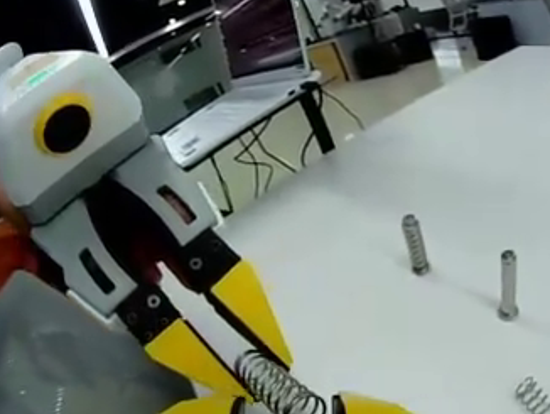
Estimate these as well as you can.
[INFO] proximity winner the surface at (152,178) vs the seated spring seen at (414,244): the surface at (152,178)
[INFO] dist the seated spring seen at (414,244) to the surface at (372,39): 520 cm
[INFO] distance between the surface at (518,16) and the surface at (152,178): 483 cm
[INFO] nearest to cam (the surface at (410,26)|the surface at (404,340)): the surface at (404,340)
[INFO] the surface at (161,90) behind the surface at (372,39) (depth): 98 cm
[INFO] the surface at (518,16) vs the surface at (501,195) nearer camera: the surface at (501,195)
